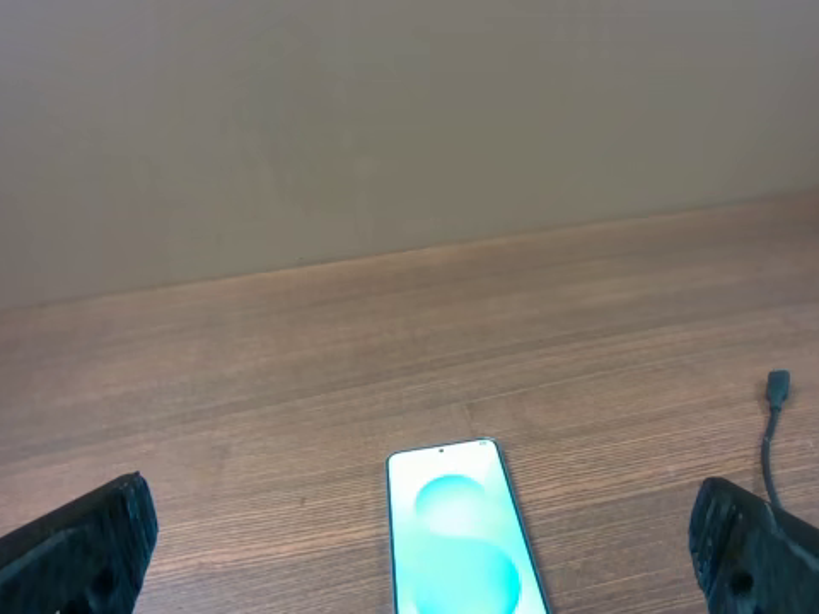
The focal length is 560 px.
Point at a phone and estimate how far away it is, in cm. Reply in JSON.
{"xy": [461, 555], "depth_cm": 27.6}
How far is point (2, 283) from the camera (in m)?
0.58
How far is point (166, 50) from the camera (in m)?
0.50
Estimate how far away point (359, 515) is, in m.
0.31
